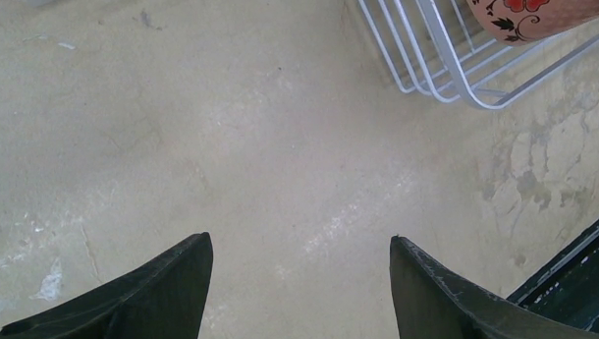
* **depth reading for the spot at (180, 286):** 115 millimeters.
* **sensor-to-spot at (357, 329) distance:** 360 millimeters.
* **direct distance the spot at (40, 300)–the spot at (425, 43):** 350 millimeters.
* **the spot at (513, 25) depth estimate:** 219 millimeters.
